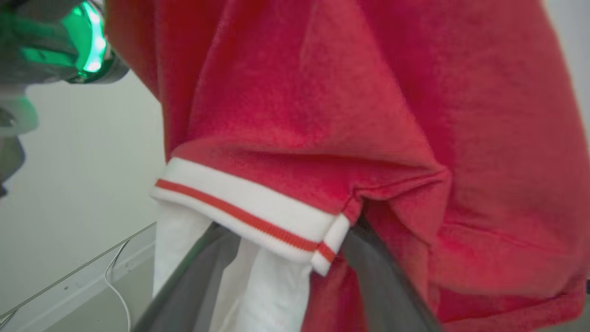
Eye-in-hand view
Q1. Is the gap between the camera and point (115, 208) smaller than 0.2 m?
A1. No

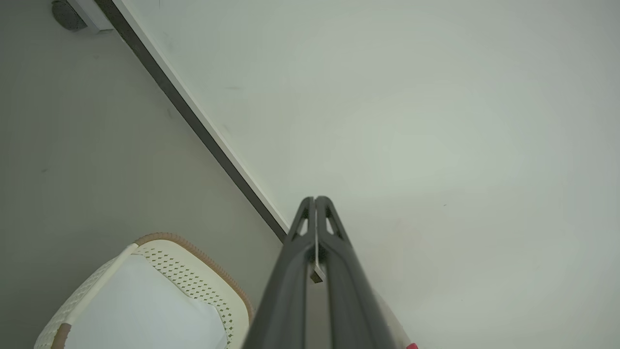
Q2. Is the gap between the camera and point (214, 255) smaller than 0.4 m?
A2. No

